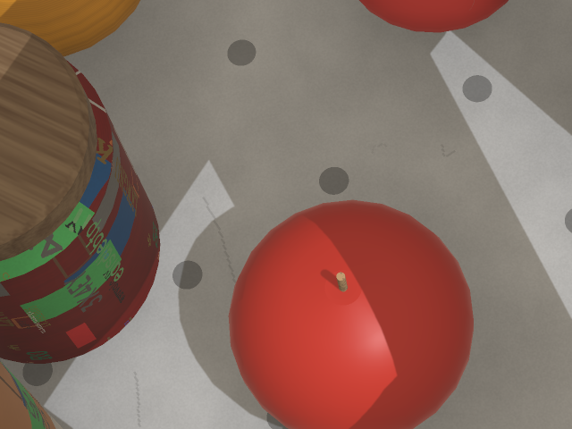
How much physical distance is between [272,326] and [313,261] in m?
0.022

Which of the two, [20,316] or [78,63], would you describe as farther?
[78,63]

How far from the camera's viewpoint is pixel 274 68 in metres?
0.608

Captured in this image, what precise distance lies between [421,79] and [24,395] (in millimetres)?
189

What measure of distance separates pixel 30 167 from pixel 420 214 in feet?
0.501

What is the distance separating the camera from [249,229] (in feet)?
1.929

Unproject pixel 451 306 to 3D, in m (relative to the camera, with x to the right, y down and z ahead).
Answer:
(0.049, 0.027, 0.514)

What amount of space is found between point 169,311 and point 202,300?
12mm

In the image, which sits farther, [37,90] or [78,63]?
[78,63]

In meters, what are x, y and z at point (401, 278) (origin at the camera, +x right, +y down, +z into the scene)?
(0.034, 0.019, 0.507)

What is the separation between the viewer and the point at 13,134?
0.489m

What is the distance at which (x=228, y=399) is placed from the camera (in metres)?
0.568

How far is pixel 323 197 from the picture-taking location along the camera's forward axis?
58.9cm

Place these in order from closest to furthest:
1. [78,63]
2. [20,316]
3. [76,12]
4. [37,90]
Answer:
[37,90], [20,316], [76,12], [78,63]

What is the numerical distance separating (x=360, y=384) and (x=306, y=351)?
0.018 m

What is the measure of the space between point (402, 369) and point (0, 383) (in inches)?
4.66

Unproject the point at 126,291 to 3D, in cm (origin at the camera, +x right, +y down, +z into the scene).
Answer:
(-5.1, 2.5, 55.6)

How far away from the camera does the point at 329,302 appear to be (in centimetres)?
50.4

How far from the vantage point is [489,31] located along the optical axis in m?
0.605

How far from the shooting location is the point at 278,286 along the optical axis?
1.677 ft

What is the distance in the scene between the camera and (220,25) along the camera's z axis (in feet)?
2.020

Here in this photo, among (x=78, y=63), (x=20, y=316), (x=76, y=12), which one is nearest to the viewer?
(x=20, y=316)
